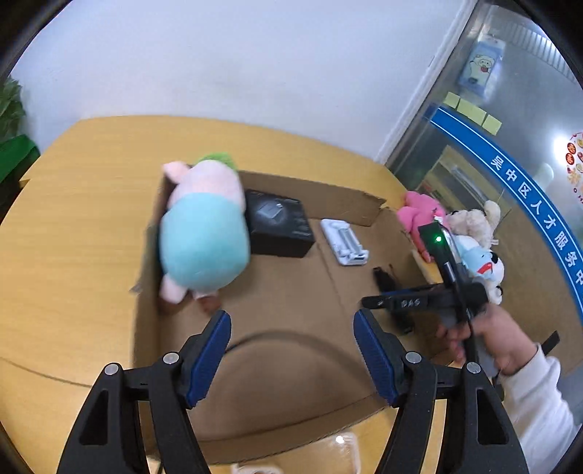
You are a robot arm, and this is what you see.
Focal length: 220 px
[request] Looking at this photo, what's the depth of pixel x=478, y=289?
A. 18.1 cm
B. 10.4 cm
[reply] A
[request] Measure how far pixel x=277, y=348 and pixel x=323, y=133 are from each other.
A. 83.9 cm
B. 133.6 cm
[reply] A
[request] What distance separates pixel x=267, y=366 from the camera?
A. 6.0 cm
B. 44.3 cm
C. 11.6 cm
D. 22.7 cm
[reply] D
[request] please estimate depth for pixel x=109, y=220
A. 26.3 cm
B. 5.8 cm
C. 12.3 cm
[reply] A
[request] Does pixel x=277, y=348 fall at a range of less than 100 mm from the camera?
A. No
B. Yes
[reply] A
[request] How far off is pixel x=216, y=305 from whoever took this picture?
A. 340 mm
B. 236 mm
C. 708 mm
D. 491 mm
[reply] B
